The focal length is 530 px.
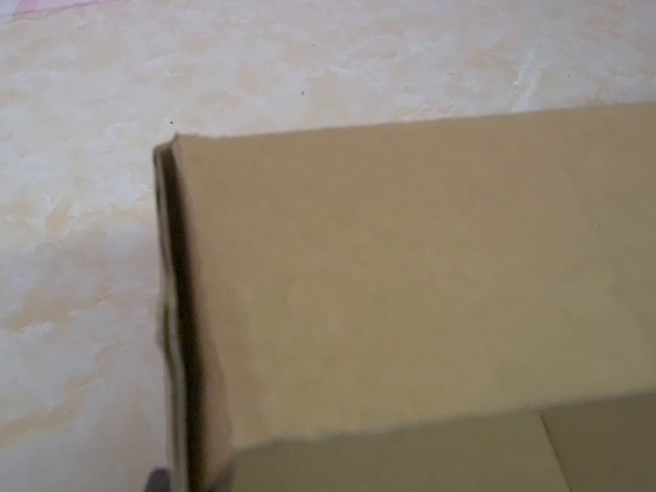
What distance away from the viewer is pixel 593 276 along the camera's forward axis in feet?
0.269

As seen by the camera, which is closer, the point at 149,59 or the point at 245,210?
the point at 245,210

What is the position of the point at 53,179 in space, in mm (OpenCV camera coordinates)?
(-168, -37, 292)

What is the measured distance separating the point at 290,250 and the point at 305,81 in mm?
347

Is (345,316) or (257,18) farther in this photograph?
(257,18)

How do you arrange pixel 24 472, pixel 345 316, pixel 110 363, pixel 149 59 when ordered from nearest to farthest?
pixel 345 316 < pixel 24 472 < pixel 110 363 < pixel 149 59

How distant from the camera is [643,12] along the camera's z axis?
55.0 centimetres

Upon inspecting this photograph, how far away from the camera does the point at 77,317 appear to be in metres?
0.243

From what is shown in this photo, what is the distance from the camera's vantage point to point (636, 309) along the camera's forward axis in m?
0.081

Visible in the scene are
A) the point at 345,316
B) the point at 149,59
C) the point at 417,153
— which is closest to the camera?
the point at 345,316

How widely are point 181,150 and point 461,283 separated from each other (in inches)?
1.69

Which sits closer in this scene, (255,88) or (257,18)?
(255,88)

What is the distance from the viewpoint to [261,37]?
0.429 metres

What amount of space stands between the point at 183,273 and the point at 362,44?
0.407 meters

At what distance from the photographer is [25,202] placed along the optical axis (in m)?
0.277

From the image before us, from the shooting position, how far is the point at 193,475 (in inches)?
2.86

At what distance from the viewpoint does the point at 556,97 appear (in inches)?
17.27

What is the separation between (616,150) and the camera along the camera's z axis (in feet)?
0.326

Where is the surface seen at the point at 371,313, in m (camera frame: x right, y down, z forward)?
(0.004, 0.008, 0.069)

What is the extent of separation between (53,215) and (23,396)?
0.341ft

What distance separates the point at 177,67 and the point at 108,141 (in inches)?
3.67

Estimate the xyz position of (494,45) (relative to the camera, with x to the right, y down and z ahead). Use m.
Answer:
(0.130, -0.156, 0.475)
